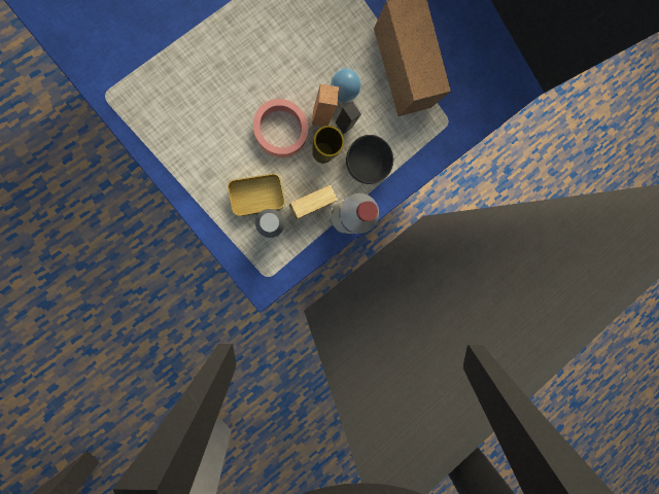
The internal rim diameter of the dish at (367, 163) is 0.087 m.
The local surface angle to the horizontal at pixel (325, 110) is 90 degrees.
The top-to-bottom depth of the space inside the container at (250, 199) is 0.021 m.
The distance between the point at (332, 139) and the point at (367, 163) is 0.088 m.
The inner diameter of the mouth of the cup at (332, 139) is 0.046 m.
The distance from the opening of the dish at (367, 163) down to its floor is 0.032 m.
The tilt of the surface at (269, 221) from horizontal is 0 degrees.
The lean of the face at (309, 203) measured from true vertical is 90 degrees.
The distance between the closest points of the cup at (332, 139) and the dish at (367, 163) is 0.018 m.
